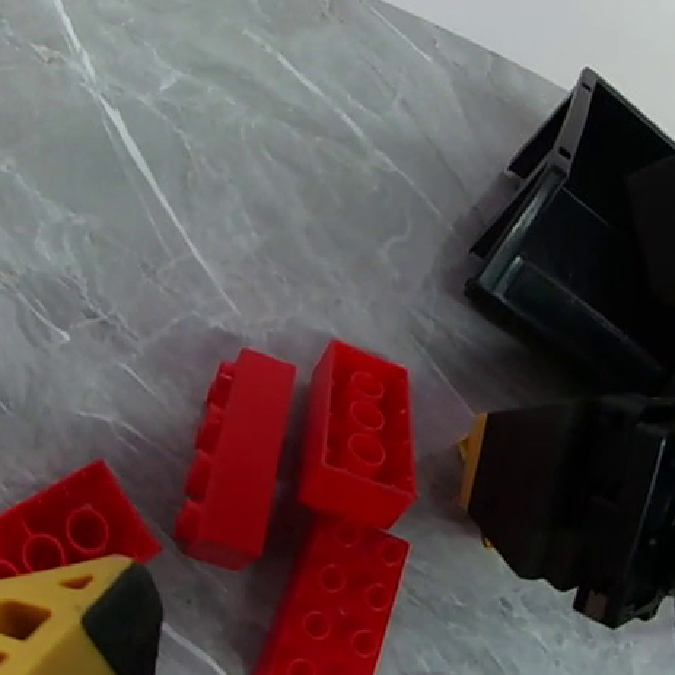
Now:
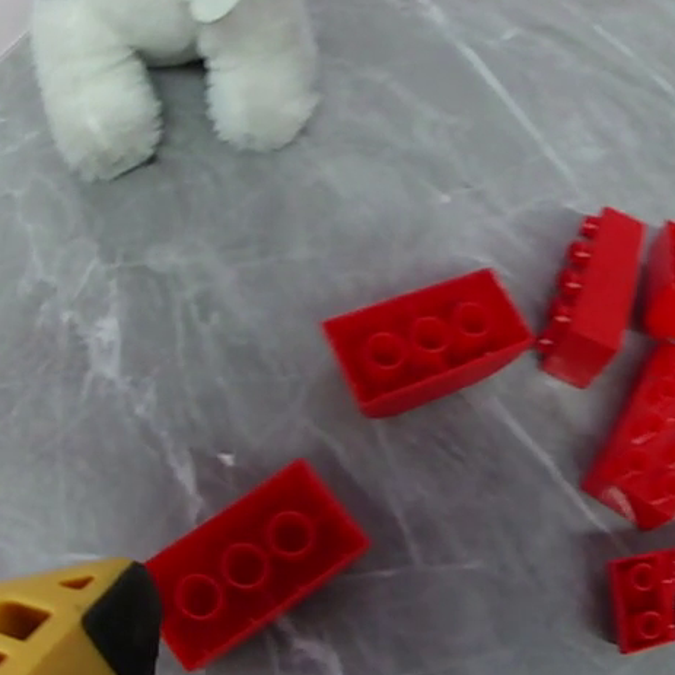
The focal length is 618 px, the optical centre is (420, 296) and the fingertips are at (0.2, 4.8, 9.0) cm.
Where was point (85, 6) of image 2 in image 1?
out of view
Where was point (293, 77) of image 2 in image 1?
out of view
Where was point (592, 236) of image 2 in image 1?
[226, 393]
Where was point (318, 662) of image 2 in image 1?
out of view
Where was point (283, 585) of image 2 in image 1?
out of view
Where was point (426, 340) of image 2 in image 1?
[38, 561]
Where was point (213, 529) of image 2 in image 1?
out of view
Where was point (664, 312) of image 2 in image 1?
[318, 488]
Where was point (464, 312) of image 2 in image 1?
[78, 521]
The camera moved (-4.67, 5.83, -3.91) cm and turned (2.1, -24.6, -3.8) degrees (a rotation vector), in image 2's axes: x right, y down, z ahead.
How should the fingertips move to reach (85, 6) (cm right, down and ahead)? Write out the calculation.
In image 1: out of view, so can't triangulate
Estimated depth ≈ 18.5 cm
Right of the camera ≈ -12.7 cm
Down from the camera ≈ -11.0 cm
From the fingertips = (right, down, depth) - fingertips = (-12.7, -11.0, 18.5) - (0.2, 4.8, 9.0) = (-12.9, -15.8, 9.5) cm
Between the fingers? no
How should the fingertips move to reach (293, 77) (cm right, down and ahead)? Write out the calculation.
In image 1: out of view, so can't triangulate
Estimated depth ≈ 24.2 cm
Right of the camera ≈ -5.3 cm
Down from the camera ≈ -9.1 cm
From the fingertips = (right, down, depth) - fingertips = (-5.3, -9.1, 24.2) - (0.2, 4.8, 9.0) = (-5.5, -13.9, 15.2) cm
Between the fingers? no
